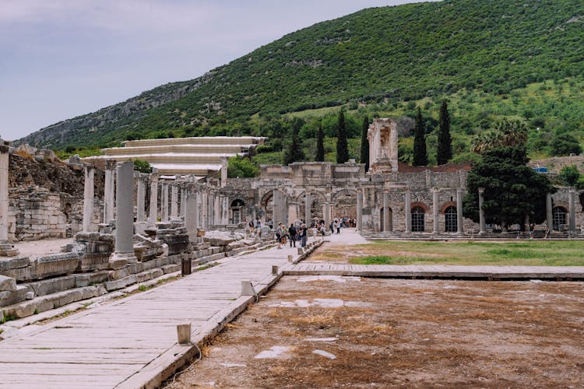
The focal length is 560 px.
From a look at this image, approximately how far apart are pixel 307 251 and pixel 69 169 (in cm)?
2092

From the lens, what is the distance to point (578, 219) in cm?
5322

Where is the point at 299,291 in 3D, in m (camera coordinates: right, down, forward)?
(0.16, 2.14, 12.42)

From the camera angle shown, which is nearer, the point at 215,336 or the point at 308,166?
the point at 215,336

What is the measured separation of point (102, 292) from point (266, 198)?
169ft

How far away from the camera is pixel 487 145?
63125mm

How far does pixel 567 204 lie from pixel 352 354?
52580 millimetres

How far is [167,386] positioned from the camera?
550 cm

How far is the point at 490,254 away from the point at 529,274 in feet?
29.7

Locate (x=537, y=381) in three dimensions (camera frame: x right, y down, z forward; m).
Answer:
(2.52, 1.92, 5.76)

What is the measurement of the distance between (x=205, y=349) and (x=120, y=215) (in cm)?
783

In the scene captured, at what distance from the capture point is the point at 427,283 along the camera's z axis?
14.3 m

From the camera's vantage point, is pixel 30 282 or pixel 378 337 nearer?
pixel 378 337

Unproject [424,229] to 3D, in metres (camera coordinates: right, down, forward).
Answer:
(12.95, 3.46, 54.81)

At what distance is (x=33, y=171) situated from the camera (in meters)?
32.8

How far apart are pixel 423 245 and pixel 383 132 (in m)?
32.0

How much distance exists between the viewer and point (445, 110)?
71.3 metres

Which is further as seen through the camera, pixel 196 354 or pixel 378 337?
pixel 378 337

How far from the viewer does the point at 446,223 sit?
54344 millimetres

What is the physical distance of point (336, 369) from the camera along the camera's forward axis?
6.18 metres

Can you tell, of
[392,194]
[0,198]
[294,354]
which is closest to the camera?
[294,354]

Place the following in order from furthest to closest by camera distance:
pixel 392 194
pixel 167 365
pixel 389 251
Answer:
1. pixel 392 194
2. pixel 389 251
3. pixel 167 365

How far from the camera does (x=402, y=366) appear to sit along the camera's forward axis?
20.7 ft
